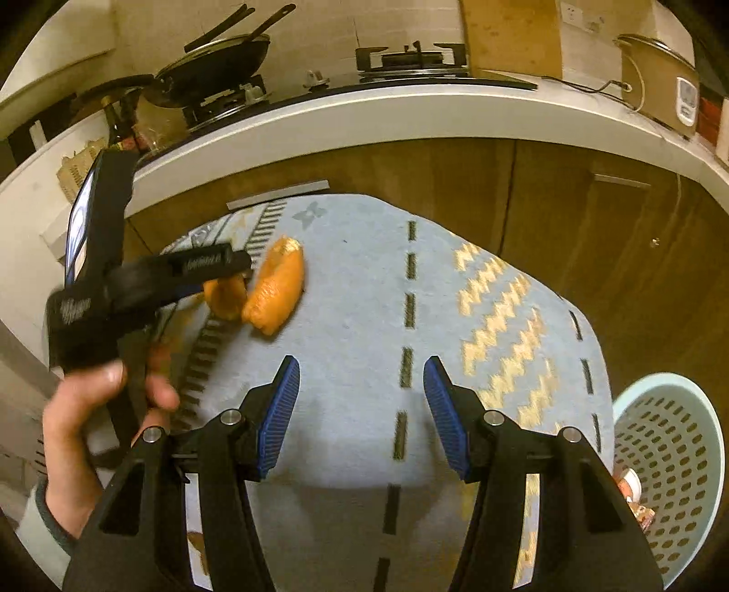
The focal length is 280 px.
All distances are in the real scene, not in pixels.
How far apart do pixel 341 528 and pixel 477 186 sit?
363 millimetres

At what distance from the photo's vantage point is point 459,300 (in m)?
0.182

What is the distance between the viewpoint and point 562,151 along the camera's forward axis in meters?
0.253

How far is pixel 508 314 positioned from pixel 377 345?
90 millimetres

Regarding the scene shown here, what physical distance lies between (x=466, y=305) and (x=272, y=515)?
0.583ft

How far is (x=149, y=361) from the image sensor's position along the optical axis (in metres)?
0.125

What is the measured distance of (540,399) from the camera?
13.0cm

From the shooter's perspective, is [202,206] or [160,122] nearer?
[202,206]

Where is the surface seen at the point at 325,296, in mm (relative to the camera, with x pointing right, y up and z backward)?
(-29, 0, -208)

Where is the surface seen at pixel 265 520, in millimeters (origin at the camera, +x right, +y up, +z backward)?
(-55, -125, -112)

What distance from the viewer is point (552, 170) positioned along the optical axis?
27.7 cm

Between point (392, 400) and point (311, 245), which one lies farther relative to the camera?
point (311, 245)

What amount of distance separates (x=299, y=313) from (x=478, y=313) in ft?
0.413

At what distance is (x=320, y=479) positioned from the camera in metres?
0.126

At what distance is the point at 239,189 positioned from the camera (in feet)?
1.060

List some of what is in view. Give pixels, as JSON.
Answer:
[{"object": "perforated basket", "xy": [675, 437]}]

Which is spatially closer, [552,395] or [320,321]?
[552,395]

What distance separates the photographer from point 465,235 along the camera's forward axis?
0.374 meters
